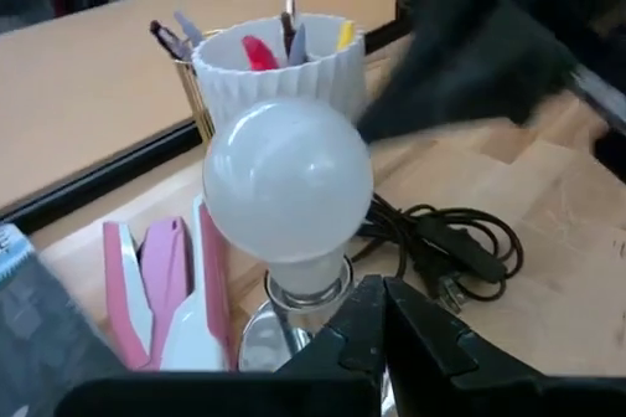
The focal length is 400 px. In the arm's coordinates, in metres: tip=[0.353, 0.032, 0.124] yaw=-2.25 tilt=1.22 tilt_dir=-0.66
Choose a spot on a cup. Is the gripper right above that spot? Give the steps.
Cup: pixel (326, 80)
Going straight down, the gripper lands: below the image
Gap right in the image ≈ -0.015 m
Gap up in the image ≈ 0.175 m
Image right, in the arm's axes = (cos(yaw), sin(yaw)) = (cos(-2.25), sin(-2.25)) = (-0.628, -0.778)
Image up, in the arm's axes = (-sin(yaw), cos(yaw)) = (0.778, -0.628)
Move = gap right × image right + gap up × image up = -0.015 × (-0.628, -0.778) + 0.175 × (0.778, -0.628) = (0.146, -0.098) m
New position = tip + move = (0.353, 0.032) + (0.146, -0.098) = (0.499, -0.066) m
Length of the move = √(0.146² + (-0.098)²) = 0.176 m
Lined up (within 0.02 m)? 0.176 ≥ 0.02, so no
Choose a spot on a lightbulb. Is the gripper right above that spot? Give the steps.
Lightbulb: pixel (288, 168)
Going straight down, the gripper lands: below the image
Gap right in the image ≈ -0.024 m
Gap up in the image ≈ 0.037 m
Image right, in the arm's axes = (cos(yaw), sin(yaw)) = (cos(-2.25), sin(-2.25)) = (-0.628, -0.778)
Image up, in the arm's axes = (-sin(yaw), cos(yaw)) = (0.778, -0.628)
Move = gap right × image right + gap up × image up = -0.024 × (-0.628, -0.778) + 0.037 × (0.778, -0.628) = (0.044, -0.005) m
New position = tip + move = (0.353, 0.032) + (0.044, -0.005) = (0.397, 0.027) m
Length of the move = √(0.044² + (-0.005)²) = 0.044 m
Lined up (within 0.02 m)? 0.044 ≥ 0.02, so no
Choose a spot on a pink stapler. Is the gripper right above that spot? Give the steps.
Pink stapler: pixel (164, 279)
Going straight down, the gripper lands: below the image
Gap right in the image ≈ -0.121 m
Gap up in the image ≈ 0.098 m
Image right, in the arm's axes = (cos(yaw), sin(yaw)) = (cos(-2.25), sin(-2.25)) = (-0.628, -0.778)
Image up, in the arm's axes = (-sin(yaw), cos(yaw)) = (0.778, -0.628)
Move = gap right × image right + gap up × image up = -0.121 × (-0.628, -0.778) + 0.098 × (0.778, -0.628) = (0.152, 0.033) m
New position = tip + move = (0.353, 0.032) + (0.152, 0.033) = (0.505, 0.065) m
Length of the move = √(0.152² + 0.033²) = 0.156 m
Lined up (within 0.02 m)? 0.156 ≥ 0.02, so no
